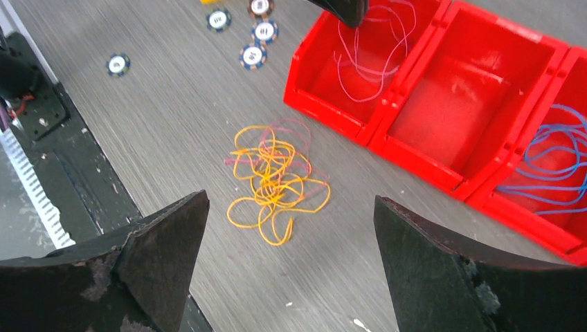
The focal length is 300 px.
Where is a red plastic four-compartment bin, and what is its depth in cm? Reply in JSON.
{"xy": [455, 115], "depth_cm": 37.3}
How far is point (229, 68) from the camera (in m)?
0.435
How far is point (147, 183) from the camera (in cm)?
42.1
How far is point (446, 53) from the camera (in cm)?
38.1
